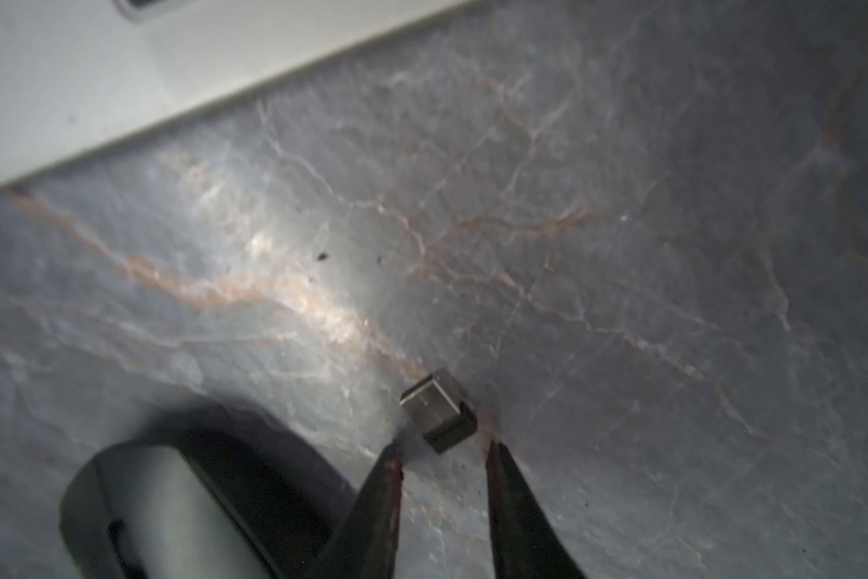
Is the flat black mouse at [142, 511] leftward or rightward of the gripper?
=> Left.
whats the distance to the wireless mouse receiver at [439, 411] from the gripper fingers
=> Around 0.7 in.
